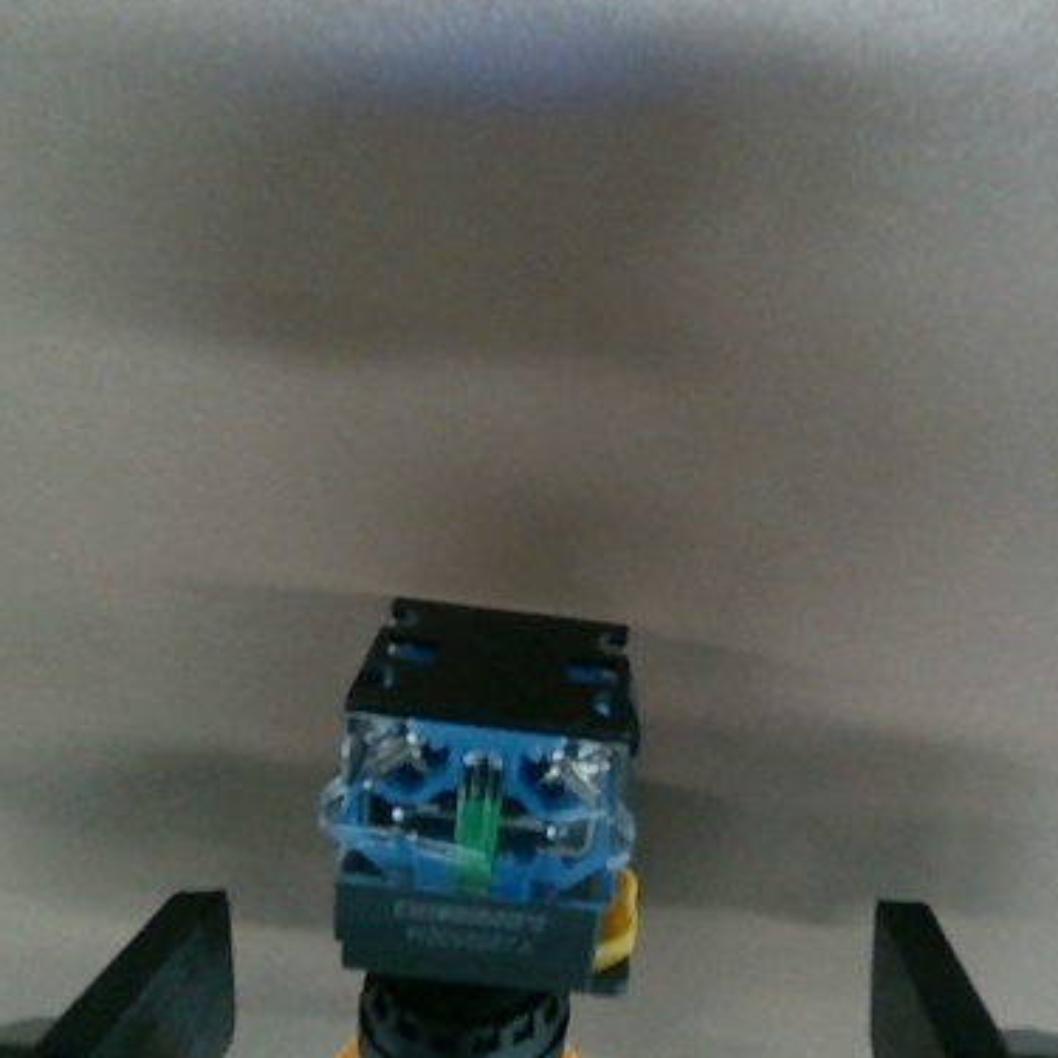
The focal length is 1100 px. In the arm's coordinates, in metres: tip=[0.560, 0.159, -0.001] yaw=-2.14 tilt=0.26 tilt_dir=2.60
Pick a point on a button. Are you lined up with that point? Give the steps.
Button: pixel (481, 892)
Going straight down, the gripper lands at: (561, 923)
Error right in the picture ≈ -0.008 m
Error up in the picture ≈ 0.026 m
Picture right, in the arm's axes = (cos(yaw), sin(yaw)) = (cos(-2.14), sin(-2.14)) = (-0.539, -0.842)
Picture up, in the arm's axes = (-sin(yaw), cos(yaw)) = (0.842, -0.539)
Move = error right × picture right + error up × picture up = -0.008 × (-0.539, -0.842) + 0.026 × (0.842, -0.539) = (0.026, -0.007) m
Target = tip + move = (0.560, 0.159) + (0.026, -0.007) = (0.586, 0.152) m
Distance to move = √(0.026² + (-0.007)²) = 0.027 m
Lined up (within 0.02 m)? 0.027 ≥ 0.02, so no
